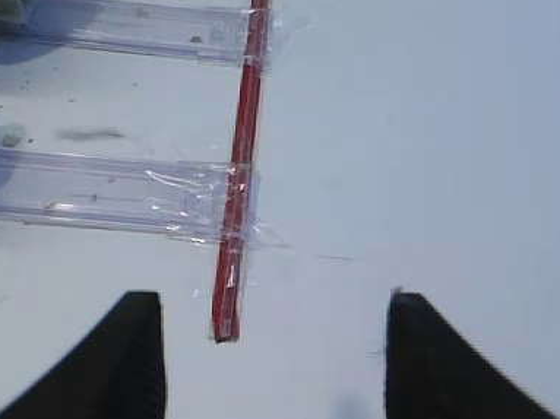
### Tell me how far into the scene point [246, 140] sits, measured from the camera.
roughly 338 mm

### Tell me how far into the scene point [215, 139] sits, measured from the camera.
roughly 338 mm

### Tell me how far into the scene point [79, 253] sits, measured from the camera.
roughly 302 mm

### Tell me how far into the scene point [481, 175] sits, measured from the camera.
roughly 340 mm

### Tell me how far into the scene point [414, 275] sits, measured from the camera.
roughly 310 mm

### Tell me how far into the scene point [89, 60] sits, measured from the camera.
roughly 357 mm

